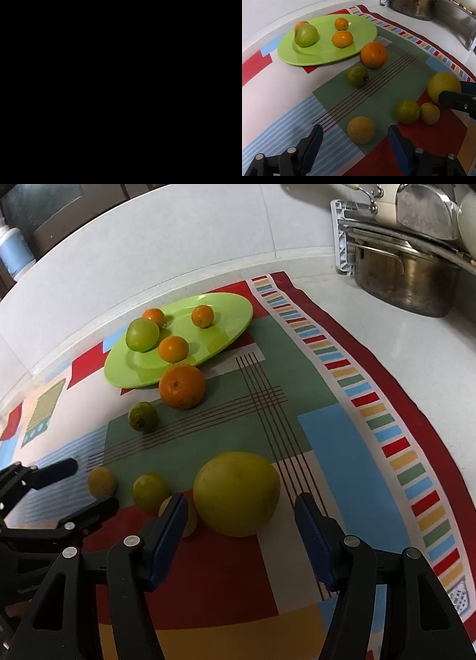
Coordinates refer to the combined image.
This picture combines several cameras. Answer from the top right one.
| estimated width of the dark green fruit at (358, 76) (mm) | 28 |
